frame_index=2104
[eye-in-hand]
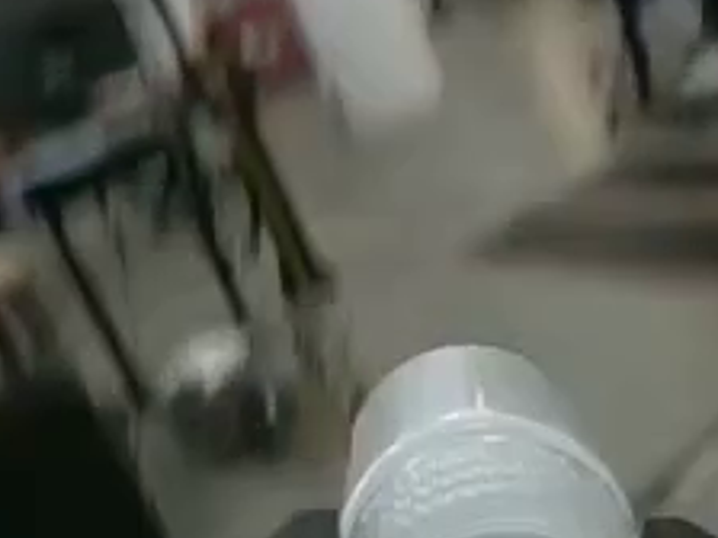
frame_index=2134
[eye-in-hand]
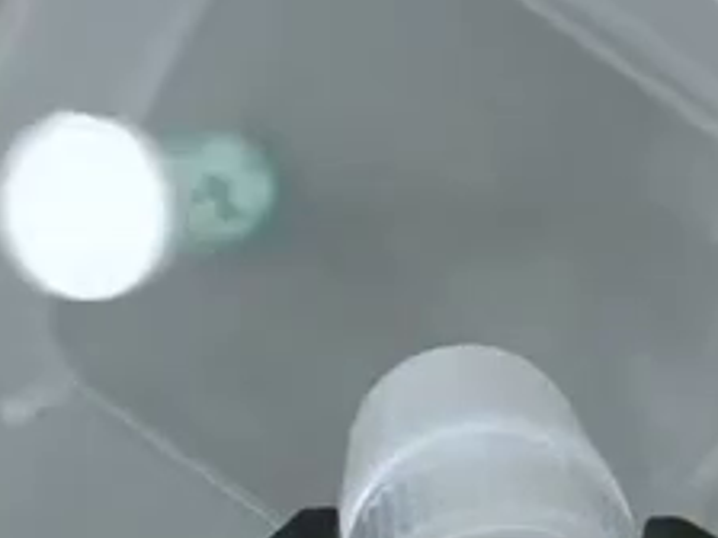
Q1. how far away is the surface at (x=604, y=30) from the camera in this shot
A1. 0.6 feet

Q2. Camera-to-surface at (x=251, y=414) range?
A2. 0.7 feet

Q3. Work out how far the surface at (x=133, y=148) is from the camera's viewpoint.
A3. 0.5 feet

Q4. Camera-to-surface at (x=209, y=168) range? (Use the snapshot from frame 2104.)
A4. 12.6 feet

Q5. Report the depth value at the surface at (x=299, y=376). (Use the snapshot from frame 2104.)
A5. 11.4 feet

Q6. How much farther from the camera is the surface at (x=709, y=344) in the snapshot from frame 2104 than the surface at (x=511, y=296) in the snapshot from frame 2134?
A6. 8.1 feet

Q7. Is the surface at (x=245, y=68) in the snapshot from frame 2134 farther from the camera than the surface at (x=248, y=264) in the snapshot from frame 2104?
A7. no

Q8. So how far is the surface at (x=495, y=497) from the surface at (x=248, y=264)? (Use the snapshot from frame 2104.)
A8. 13.1 feet

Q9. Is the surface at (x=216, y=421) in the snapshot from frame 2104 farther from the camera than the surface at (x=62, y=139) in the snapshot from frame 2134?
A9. yes

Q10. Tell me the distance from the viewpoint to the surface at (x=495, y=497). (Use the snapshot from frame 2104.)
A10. 0.3 feet

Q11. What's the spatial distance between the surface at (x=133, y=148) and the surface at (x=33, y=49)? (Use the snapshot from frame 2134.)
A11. 0.3 feet

